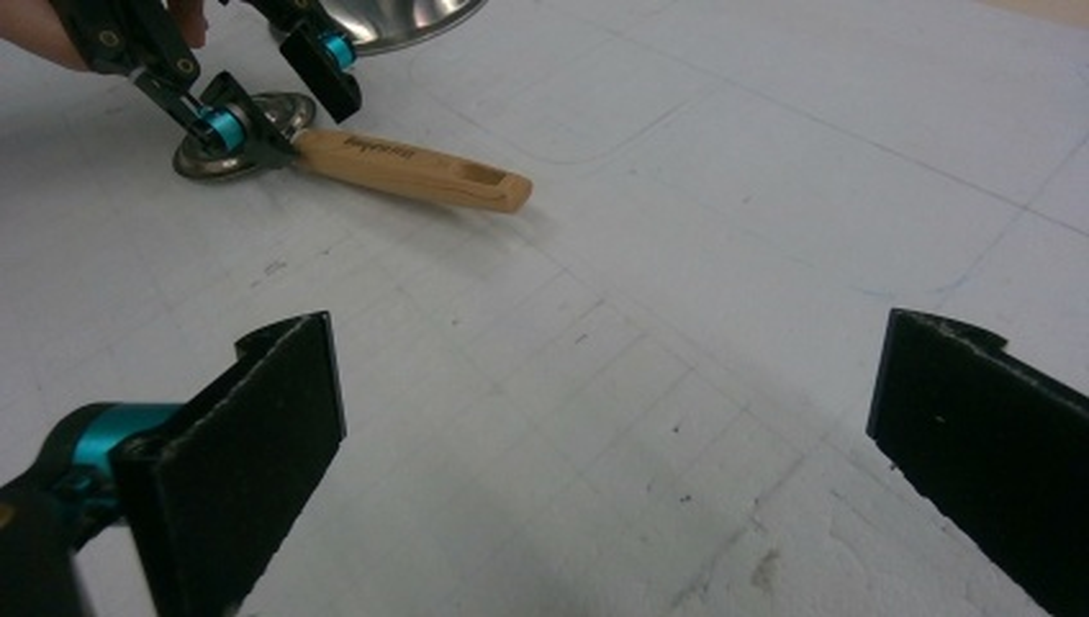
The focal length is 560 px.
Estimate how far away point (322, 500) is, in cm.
16.0
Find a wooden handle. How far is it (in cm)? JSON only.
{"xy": [414, 173], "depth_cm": 21.0}
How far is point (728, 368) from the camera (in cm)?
17.0
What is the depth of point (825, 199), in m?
0.208
